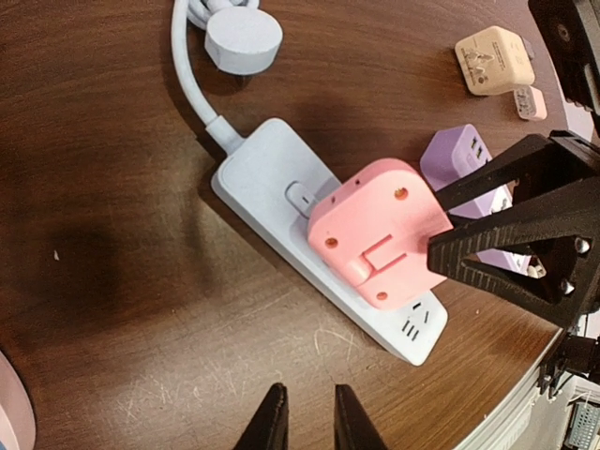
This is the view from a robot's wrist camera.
Splitting the image down the middle, would the left piece hold more or less of the beige adapter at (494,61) than the right piece?
less
If the purple power strip were moved slightly rightward in the frame, would it get farther from the plug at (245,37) in the image?
yes
Would it be wrong to deny that the plug is to the right of the beige adapter, from the camera's perspective?
no
If pixel size alone were used to judge real size, would that method overestimate or underestimate the plug relative to the purple power strip?
overestimate
If a photographer sorted just the beige adapter and the plug into near and far layers, would the beige adapter go in the foreground or the background?
the background
If the camera image were accidentally flipped horizontally twice, which side of the gripper would the purple power strip be on, left or right?
right
